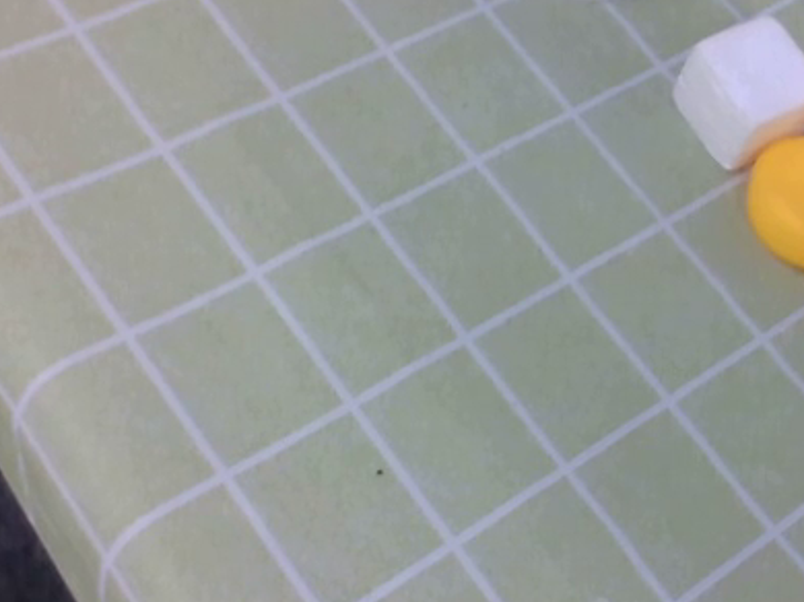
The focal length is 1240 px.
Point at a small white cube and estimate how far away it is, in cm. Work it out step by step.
Position in the image: (747, 91)
Edges: (691, 127), (803, 53)
Apparent size = √((803 − 691)² + (127 − 53)²) = 134 px
Physical size ≈ 4.3 cm
Depth = focal length × physical size / apparent size = 1240 × 4.3 / 134 = 39.8 cm
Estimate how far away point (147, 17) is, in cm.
39.3
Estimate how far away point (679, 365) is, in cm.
38.5
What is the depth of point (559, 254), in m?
0.39
